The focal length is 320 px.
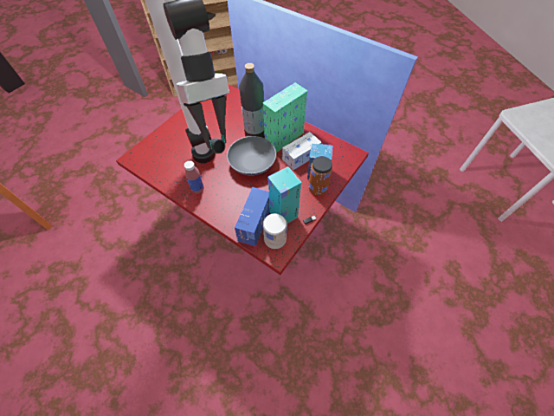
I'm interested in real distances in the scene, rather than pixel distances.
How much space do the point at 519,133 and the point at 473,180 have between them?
458mm

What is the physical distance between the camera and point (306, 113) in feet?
5.029

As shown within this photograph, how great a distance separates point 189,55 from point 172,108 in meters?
1.802

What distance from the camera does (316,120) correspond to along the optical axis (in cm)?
152.8

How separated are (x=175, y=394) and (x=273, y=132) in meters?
1.194

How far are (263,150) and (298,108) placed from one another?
8.15 inches

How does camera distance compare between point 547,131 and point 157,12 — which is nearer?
point 157,12

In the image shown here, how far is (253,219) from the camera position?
39.61 inches

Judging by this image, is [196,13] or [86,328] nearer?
[196,13]

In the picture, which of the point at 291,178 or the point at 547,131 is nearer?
the point at 291,178

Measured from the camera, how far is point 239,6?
1.325 m

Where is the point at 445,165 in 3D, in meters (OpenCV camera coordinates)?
(1.086, -0.276, 2.065)

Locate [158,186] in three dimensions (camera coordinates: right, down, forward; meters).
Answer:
(-0.440, -0.079, 1.192)

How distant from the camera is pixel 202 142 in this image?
1.171 metres

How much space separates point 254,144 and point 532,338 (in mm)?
1577

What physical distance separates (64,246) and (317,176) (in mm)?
1521

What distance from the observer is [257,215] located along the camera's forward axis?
3.328 ft

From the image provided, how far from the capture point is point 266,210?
1.068 m

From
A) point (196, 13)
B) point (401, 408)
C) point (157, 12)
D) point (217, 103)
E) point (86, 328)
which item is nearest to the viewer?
point (196, 13)

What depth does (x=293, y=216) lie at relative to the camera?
3.575 ft

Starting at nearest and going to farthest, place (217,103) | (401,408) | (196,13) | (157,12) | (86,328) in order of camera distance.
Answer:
(196,13) → (217,103) → (157,12) → (401,408) → (86,328)

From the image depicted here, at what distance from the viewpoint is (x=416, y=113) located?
232.0cm

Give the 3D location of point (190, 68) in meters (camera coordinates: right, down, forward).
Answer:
(-0.189, -0.306, 0.704)
